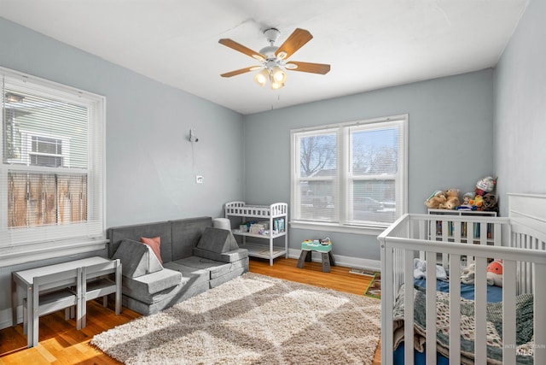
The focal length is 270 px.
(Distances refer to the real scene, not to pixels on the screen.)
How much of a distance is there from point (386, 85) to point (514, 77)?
1434mm

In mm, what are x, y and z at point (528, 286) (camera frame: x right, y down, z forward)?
(1681, 685, 1779)

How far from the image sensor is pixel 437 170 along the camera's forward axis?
337 cm

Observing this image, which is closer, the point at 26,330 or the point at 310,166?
the point at 26,330

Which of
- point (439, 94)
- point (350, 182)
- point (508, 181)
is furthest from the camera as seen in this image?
point (350, 182)

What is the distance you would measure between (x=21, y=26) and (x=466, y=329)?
12.8ft

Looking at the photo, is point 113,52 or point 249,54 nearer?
point 249,54

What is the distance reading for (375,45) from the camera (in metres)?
2.57

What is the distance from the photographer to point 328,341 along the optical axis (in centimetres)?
208

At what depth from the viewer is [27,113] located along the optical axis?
238 cm

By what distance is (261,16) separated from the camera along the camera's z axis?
7.00 feet

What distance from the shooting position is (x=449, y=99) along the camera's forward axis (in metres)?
3.28

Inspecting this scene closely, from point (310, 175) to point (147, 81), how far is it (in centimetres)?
263

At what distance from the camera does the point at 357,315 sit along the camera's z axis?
97.1 inches

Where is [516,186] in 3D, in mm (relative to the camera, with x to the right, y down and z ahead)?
(2063, 36, 2291)

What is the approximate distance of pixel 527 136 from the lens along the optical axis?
202 centimetres

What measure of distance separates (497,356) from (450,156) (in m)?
2.60

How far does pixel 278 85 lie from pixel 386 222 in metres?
2.45

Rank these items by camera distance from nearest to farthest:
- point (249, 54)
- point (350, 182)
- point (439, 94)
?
point (249, 54)
point (439, 94)
point (350, 182)

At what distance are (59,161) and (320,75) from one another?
9.49 feet

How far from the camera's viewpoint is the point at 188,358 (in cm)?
187

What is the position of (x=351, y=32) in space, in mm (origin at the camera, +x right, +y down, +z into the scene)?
(681, -1303, 2361)
